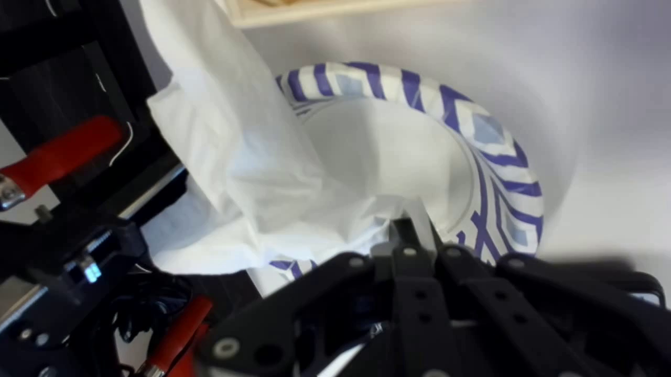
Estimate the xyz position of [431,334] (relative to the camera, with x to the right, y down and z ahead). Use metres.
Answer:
(0.020, 0.031, 0.081)

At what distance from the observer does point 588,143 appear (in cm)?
15.8

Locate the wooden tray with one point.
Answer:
[315, 12]

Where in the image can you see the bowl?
(490, 130)

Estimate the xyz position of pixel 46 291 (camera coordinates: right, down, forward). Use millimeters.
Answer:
(-131, 46, 173)

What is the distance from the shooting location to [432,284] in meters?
0.101

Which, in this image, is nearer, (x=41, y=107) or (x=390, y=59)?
(x=390, y=59)

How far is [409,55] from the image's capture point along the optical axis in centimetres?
15.9

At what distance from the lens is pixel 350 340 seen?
0.118 metres

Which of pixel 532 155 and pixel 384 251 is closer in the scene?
pixel 384 251

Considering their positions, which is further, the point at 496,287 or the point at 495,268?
the point at 495,268

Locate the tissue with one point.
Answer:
(257, 162)

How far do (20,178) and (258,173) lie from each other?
0.154 m

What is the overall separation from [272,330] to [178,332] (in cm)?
32.8

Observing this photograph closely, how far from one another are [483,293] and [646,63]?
0.107m

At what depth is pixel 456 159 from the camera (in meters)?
0.185

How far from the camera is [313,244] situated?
6.67 inches

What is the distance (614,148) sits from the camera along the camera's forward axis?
15.7 cm

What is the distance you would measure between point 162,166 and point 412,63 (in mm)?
161

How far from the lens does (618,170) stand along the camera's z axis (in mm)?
161
